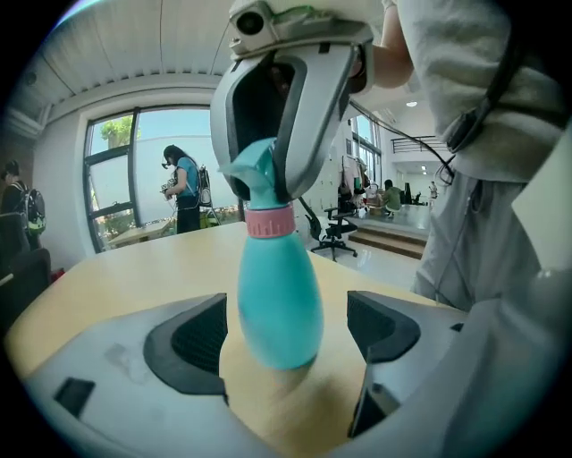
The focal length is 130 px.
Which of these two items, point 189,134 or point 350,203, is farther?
point 350,203

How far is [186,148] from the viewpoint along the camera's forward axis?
1.63 m

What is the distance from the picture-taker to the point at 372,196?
358.3cm

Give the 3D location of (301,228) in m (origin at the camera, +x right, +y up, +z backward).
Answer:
(0.246, -0.004, -2.481)

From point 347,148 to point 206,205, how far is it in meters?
3.85

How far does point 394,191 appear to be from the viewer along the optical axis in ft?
9.10

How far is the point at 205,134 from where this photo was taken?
174.4 centimetres

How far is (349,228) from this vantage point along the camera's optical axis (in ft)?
6.11

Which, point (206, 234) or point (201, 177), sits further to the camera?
point (201, 177)

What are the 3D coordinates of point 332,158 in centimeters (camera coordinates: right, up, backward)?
(89.1, 139.4, -245.3)

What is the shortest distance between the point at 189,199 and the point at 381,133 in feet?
26.11

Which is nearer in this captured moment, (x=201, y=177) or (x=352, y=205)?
(x=201, y=177)

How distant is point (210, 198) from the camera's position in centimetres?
134.5

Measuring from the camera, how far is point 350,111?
2.18m

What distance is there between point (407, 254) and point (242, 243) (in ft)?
8.63

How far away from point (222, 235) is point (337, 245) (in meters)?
1.86

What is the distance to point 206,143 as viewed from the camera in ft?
5.90

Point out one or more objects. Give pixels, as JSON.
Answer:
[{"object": "teal spray bottle", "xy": [275, 301]}, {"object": "wooden table", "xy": [134, 277]}]
